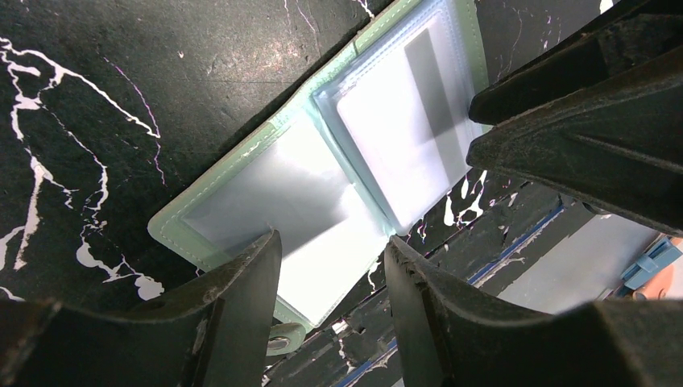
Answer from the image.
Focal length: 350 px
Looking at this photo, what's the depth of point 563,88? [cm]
14.8 cm.
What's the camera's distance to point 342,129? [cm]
13.9 cm.
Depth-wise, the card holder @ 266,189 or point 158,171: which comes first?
Point 158,171.
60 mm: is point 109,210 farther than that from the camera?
Yes.
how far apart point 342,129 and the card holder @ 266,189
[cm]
3.9 cm.
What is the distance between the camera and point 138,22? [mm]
96 mm.
